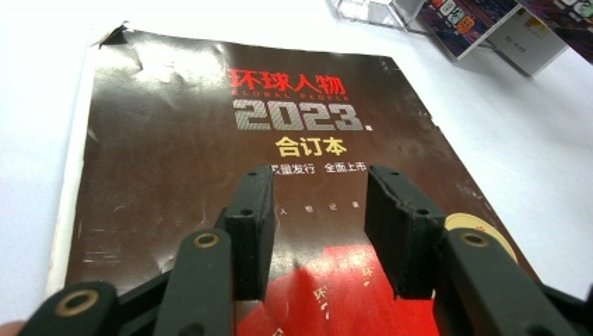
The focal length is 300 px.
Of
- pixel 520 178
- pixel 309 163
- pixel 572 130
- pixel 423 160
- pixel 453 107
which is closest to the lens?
pixel 309 163

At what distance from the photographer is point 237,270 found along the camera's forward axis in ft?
0.24

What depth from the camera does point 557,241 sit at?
0.18 metres

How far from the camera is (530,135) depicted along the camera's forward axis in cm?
25.3

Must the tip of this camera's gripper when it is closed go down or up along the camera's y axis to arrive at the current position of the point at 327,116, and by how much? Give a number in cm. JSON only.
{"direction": "up", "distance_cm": 3.9}

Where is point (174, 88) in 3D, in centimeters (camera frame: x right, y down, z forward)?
(-6.6, -4.3, 16.4)

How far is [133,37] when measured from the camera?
0.590 ft

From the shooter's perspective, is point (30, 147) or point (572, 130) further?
point (572, 130)

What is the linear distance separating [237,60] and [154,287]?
162 mm

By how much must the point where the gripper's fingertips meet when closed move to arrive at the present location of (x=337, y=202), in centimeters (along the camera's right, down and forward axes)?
(1.1, 1.0, 3.7)

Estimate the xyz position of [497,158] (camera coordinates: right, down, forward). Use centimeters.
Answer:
(14.5, -0.7, 21.7)

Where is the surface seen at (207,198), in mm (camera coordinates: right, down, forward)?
(-38, 13, 131)

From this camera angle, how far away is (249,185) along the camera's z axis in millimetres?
87

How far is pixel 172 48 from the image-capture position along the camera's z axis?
0.604ft

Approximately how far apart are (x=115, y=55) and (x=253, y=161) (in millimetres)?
100

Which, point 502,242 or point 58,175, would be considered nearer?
point 58,175

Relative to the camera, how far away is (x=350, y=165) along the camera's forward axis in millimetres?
169

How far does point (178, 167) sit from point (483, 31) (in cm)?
28.6

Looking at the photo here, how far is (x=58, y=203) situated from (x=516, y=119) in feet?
1.06

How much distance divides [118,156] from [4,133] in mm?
47

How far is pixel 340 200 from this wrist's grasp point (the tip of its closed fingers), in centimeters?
4.2

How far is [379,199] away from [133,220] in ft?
0.30

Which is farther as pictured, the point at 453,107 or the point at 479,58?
the point at 479,58

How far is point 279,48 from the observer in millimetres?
218

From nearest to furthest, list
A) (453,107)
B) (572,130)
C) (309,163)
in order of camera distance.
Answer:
1. (309,163)
2. (453,107)
3. (572,130)

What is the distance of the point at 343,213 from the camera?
148 millimetres

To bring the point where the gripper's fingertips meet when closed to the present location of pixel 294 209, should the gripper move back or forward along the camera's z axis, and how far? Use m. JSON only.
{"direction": "forward", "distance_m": 0.028}
